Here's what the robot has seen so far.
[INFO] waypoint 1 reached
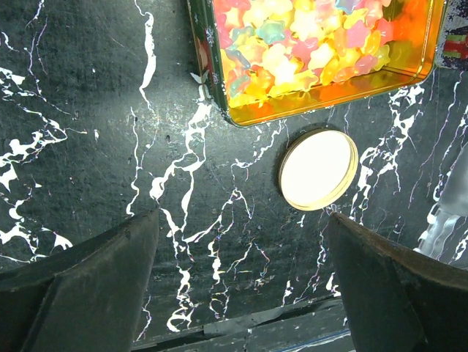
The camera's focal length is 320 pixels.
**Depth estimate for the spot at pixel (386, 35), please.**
25.9 cm

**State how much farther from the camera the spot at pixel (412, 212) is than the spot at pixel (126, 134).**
16.4 cm

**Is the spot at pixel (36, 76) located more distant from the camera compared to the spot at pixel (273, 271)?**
No

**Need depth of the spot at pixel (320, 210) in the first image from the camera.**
34.2 cm

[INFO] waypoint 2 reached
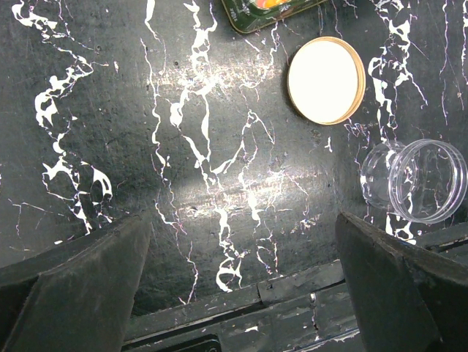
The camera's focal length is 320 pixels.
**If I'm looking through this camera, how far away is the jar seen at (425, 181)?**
37.0 cm

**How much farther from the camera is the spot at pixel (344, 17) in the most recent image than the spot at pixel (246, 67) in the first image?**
9.6 cm

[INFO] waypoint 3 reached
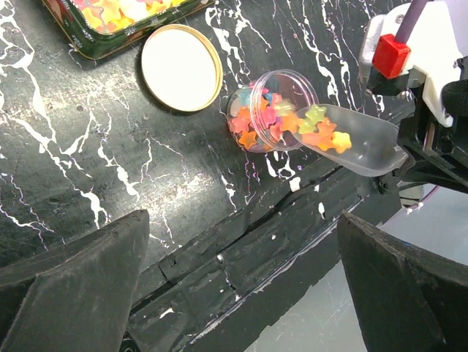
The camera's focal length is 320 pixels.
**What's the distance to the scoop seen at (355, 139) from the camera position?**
31.6 cm

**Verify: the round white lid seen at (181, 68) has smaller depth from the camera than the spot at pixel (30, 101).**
No

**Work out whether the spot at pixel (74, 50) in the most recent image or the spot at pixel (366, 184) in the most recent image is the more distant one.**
The spot at pixel (366, 184) in the most recent image

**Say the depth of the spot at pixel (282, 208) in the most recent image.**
40.1 cm

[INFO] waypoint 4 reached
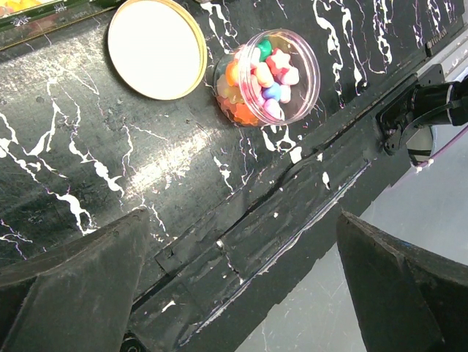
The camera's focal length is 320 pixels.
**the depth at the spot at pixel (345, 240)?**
13.5 cm

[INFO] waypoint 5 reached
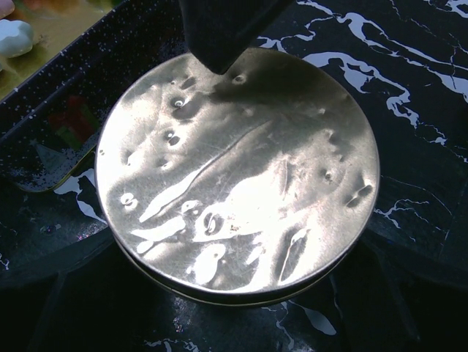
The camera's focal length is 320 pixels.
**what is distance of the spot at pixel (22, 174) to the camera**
14.3 cm

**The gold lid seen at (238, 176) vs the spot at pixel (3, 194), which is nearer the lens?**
The gold lid seen at (238, 176)

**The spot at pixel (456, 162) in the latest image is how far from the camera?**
16.4 cm

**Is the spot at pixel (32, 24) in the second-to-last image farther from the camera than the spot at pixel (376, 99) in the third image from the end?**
No

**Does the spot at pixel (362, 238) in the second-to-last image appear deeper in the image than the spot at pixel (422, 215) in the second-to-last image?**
No

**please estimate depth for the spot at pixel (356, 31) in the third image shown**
48.0 cm

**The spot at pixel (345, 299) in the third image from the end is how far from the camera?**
45.8 cm

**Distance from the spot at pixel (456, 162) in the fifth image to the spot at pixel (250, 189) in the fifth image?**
14.0 cm

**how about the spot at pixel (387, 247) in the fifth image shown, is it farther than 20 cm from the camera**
No

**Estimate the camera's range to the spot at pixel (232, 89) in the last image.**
10.0 cm

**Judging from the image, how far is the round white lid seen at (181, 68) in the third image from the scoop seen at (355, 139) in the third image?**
19.1 cm

